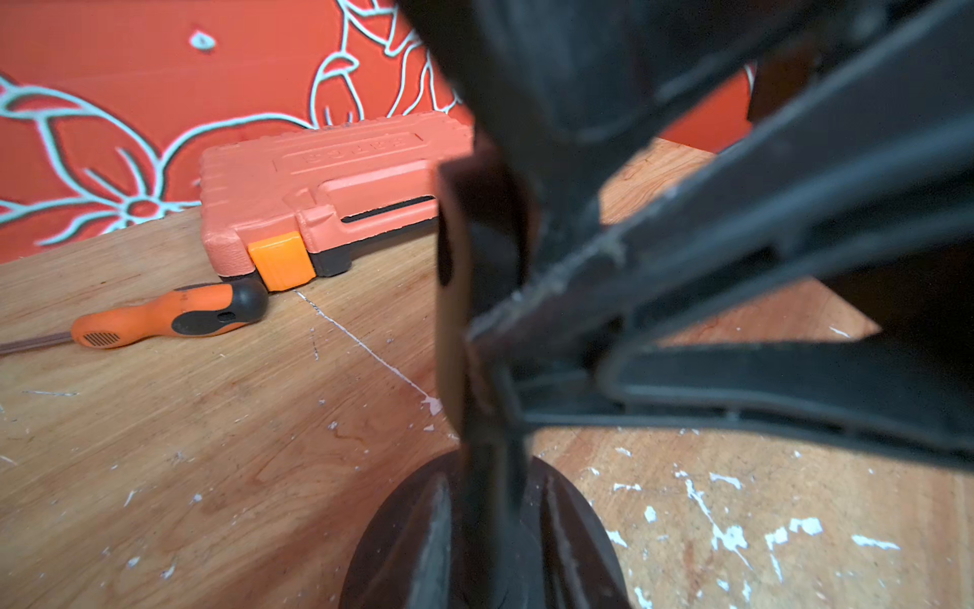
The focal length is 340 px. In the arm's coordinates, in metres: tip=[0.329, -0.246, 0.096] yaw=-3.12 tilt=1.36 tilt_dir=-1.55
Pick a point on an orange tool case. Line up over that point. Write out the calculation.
Orange tool case: at (252, 201)
Where the gripper would land: (493, 578)
Gap right in the picture ≈ -0.187 m
Gap up in the picture ≈ 0.208 m
Picture right, in the arm's axes = (cos(yaw), sin(yaw)) = (cos(-3.12), sin(-3.12)) = (-1.000, -0.022)
Picture up, in the arm's axes = (-sin(yaw), cos(yaw)) = (0.022, -1.000)
Move = gap right × picture right + gap up × picture up = -0.187 × (-1.000, -0.022) + 0.208 × (0.022, -1.000) = (0.192, -0.204) m
New position = tip + move = (0.329, -0.246) + (0.192, -0.204) = (0.521, -0.450) m
Distance to move = √(0.192² + (-0.204)²) = 0.280 m
Lined up before the move (within 0.02 m)? 0.280 ≥ 0.02, so no
